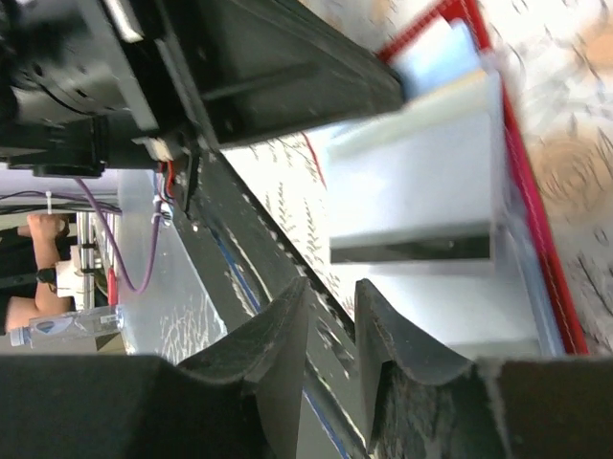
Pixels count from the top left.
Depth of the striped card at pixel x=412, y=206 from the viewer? 6.3 inches.
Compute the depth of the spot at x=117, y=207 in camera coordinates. 31.0 inches.
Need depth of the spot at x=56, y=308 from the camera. 54.8 inches.
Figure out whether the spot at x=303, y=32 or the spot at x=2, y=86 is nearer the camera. The spot at x=303, y=32.
